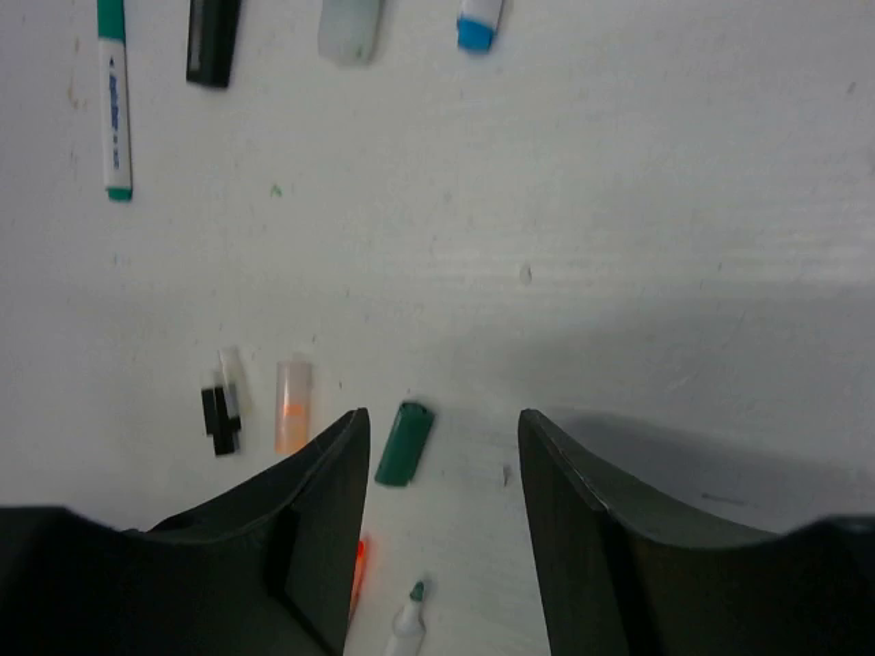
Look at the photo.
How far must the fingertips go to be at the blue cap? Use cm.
11.5 cm.
